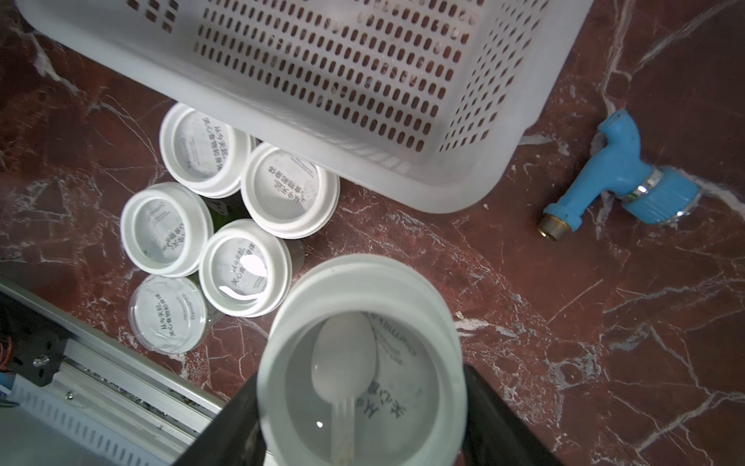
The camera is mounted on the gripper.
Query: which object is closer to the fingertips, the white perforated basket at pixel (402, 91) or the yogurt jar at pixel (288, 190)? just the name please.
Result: yogurt jar
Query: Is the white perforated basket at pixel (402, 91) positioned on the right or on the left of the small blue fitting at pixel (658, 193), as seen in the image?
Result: left
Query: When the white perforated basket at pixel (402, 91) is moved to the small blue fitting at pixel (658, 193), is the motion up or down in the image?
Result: down
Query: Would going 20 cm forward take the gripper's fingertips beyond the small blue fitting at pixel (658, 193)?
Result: yes
